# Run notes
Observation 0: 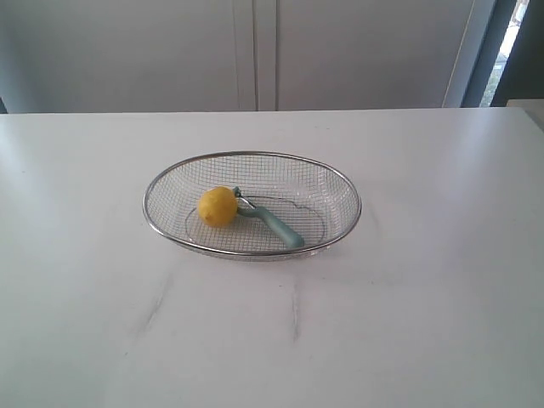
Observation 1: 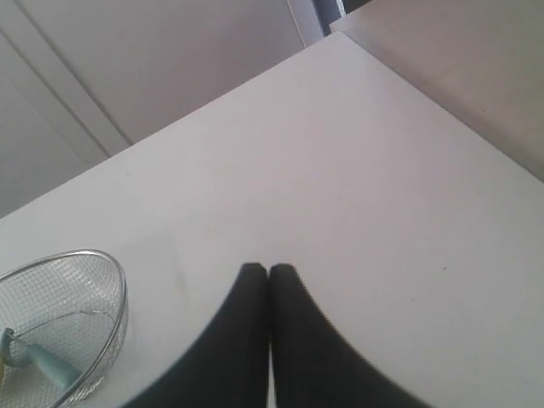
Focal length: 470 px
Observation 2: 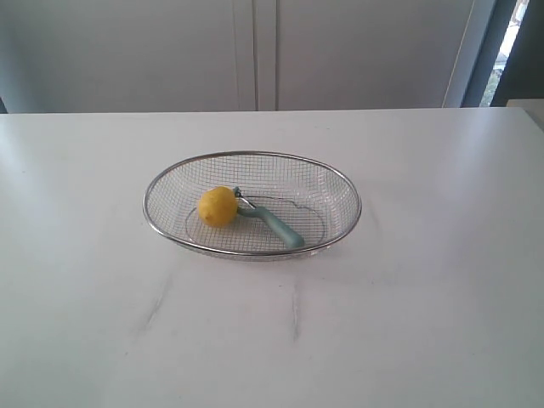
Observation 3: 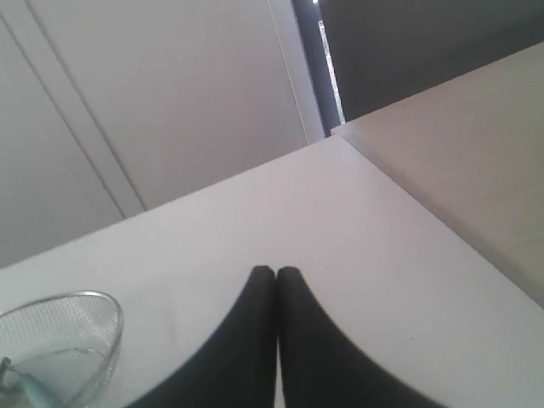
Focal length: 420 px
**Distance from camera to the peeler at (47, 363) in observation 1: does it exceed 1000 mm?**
no

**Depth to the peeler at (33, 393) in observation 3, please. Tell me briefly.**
Close to 511 mm.

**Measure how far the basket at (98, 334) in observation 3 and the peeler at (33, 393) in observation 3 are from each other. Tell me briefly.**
The distance is about 94 mm.

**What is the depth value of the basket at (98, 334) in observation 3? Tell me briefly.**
It's about 564 mm away.

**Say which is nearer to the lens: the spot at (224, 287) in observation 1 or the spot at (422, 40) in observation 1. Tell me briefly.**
Looks like the spot at (224, 287) in observation 1.

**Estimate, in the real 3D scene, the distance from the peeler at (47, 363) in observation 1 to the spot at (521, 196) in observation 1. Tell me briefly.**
The distance is about 537 mm.

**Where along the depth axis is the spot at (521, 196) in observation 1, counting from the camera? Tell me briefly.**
462 mm.

